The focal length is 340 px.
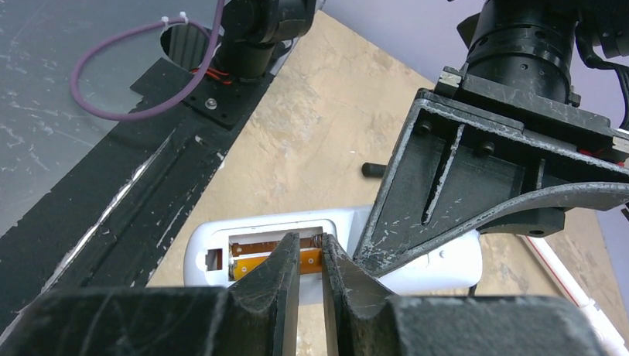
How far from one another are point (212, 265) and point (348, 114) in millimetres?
392

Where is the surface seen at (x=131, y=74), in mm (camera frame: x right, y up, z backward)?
(-206, 117, -379)

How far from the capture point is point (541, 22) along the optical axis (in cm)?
18.2

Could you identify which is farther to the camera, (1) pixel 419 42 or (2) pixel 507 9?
(1) pixel 419 42

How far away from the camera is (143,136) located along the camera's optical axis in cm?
34.7

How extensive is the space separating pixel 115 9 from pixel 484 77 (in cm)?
44.1

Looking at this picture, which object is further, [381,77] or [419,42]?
[419,42]

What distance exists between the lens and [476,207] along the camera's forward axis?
14.8 centimetres

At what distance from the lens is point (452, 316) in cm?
3.2

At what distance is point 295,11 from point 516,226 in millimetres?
297

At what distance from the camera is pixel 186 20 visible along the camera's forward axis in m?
0.453

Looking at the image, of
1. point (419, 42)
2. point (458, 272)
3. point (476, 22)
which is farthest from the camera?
point (419, 42)

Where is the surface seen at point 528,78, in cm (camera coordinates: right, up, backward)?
(10.8, 5.0, -16.8)

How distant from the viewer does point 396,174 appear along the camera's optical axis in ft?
0.510

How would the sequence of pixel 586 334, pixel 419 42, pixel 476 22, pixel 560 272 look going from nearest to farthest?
1. pixel 586 334
2. pixel 476 22
3. pixel 560 272
4. pixel 419 42

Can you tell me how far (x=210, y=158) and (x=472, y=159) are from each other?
11.28 inches

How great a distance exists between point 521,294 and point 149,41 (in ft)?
1.978

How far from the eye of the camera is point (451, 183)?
152mm

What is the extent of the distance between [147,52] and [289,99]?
18.4 centimetres

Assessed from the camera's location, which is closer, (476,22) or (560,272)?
(476,22)

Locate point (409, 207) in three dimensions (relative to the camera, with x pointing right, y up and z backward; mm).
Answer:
(43, -13, -151)

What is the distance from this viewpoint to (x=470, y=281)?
15.5cm

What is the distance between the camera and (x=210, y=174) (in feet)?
1.185
